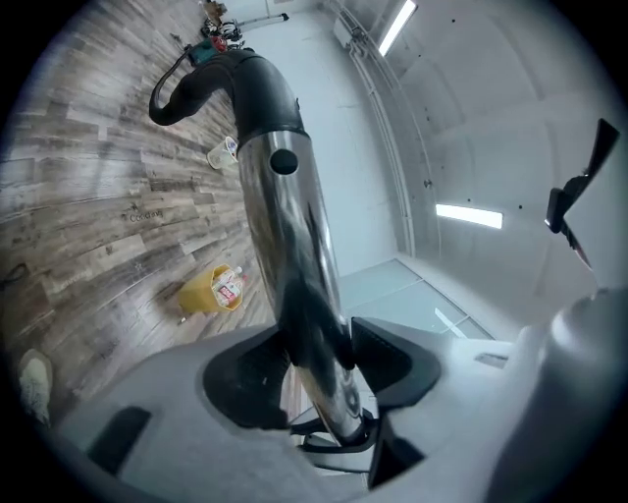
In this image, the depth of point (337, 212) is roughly 3371 mm.
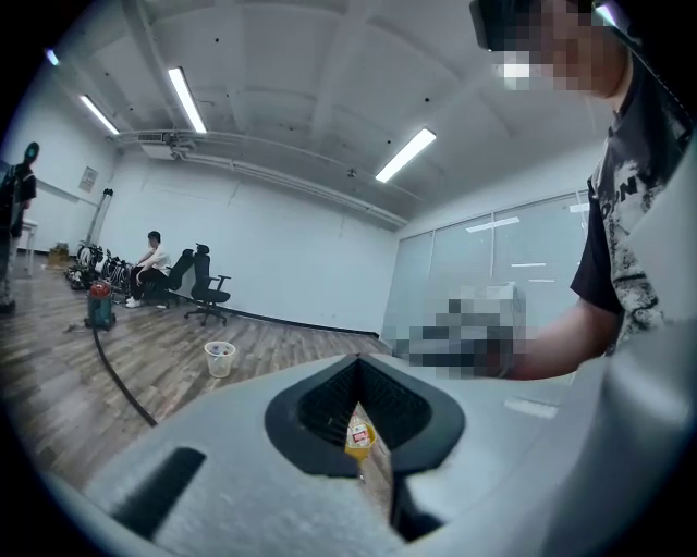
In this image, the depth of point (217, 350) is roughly 1097 mm.
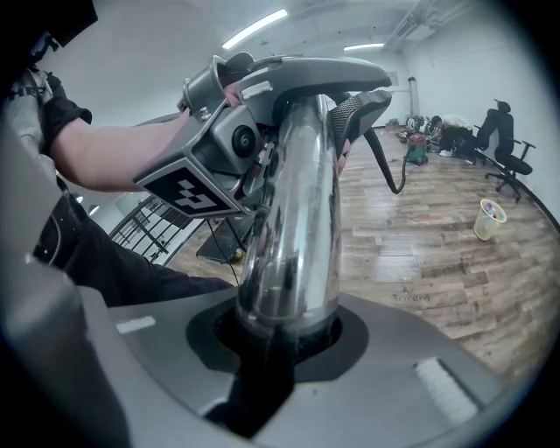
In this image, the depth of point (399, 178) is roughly 1388 mm.
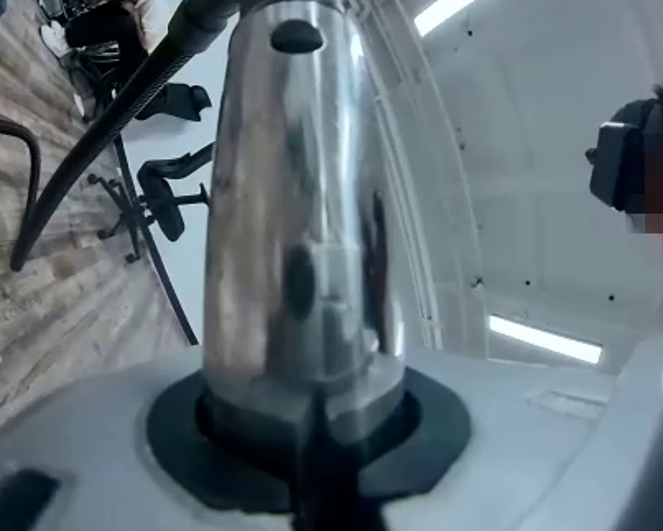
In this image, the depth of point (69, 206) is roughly 845 mm.
